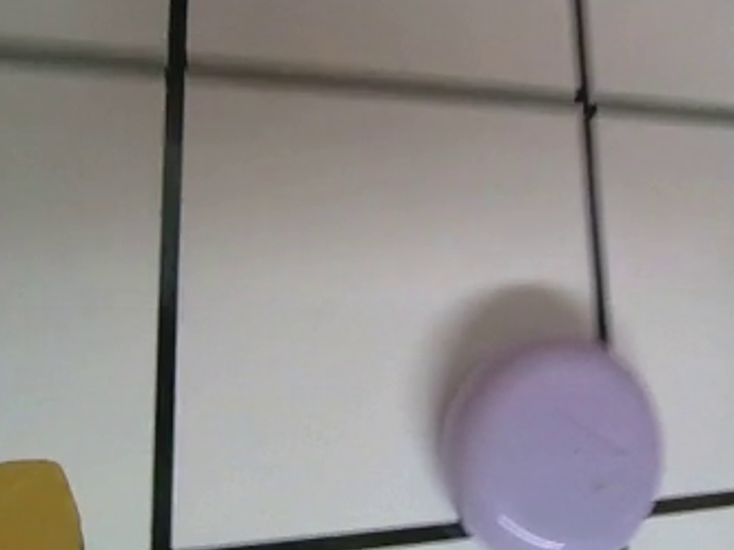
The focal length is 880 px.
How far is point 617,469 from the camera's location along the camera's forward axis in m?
0.185

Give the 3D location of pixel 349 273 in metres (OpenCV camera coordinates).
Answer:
(-0.003, -0.001, 0.197)

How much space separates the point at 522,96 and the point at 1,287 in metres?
0.122

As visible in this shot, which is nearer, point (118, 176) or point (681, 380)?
point (118, 176)

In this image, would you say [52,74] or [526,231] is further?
[526,231]

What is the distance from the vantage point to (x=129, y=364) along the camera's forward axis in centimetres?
18.4

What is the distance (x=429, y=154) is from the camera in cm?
20.5

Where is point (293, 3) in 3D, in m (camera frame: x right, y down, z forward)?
(-0.017, -0.063, 0.202)

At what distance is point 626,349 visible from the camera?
0.211 metres

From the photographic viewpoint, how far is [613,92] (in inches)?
8.67

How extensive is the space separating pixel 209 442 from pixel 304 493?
2.2 cm

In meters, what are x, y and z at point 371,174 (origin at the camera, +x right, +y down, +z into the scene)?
(0.001, -0.023, 0.201)

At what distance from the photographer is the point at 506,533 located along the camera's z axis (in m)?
0.181

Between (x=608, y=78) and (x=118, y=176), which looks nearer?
(x=118, y=176)

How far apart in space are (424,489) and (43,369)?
0.080 metres

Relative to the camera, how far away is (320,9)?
0.203m

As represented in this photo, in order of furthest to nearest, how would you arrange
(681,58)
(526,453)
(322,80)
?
1. (681,58)
2. (322,80)
3. (526,453)

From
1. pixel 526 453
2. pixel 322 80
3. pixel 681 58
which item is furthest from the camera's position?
pixel 681 58

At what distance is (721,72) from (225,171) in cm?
13.8

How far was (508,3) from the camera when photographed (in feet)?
0.709

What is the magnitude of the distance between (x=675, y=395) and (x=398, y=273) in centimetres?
7.7

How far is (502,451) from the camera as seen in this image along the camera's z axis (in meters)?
0.180
